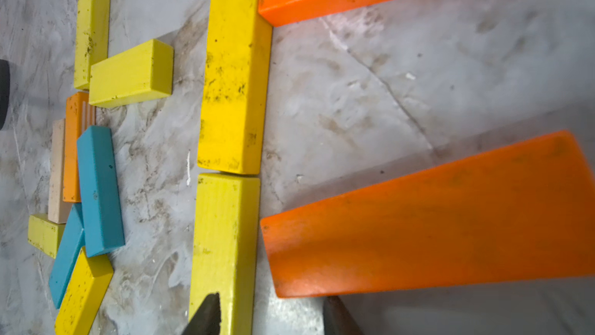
**Question:** Give me the direct distance from the teal block located at (96,164) to the deep-orange block located at (501,215). Report lengths in millimetres. A rough figure will do.
**Answer:** about 226 mm

**Question:** Give me the direct distance from the long yellow block located at (240,32) to the rectangular orange-painted wooden plank located at (81,112). Report lengths in millimetres. A rough figure will do.
**Answer:** about 183 mm

**Question:** Please tell me the depth of the long yellow block located at (240,32) as seen from the camera. Report lengths in millimetres. A rough figure will do.
**Answer:** about 112 mm

**Question:** How long is the teal block located at (96,164) please, in millimetres? A rough figure will do.
**Answer:** about 90 mm

**Question:** Looking at this photo, what's the depth of the deep-orange block located at (501,215), in millimetres? A rough figure will do.
**Answer:** about 61 mm

